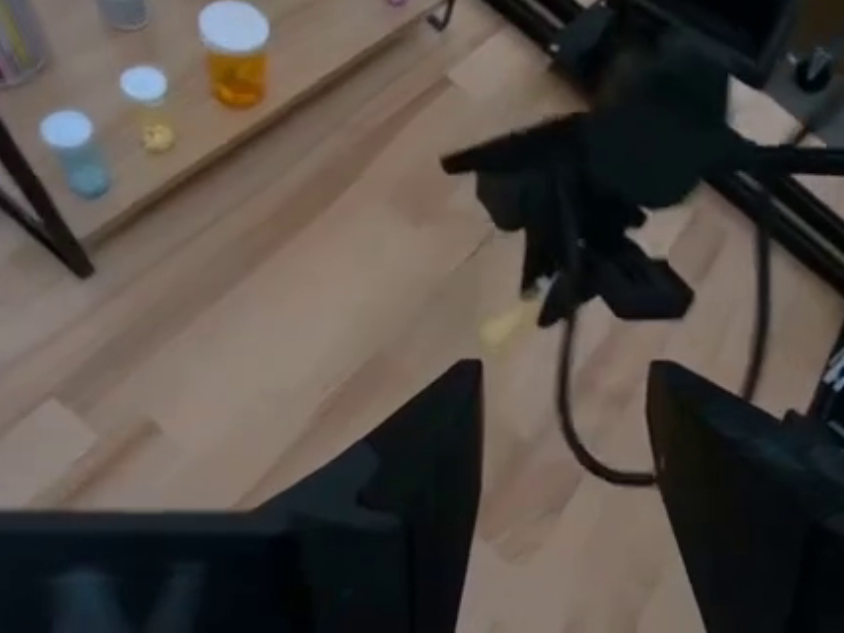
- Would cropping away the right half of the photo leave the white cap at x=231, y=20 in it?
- Yes
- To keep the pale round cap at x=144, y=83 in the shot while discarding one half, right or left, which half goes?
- Right
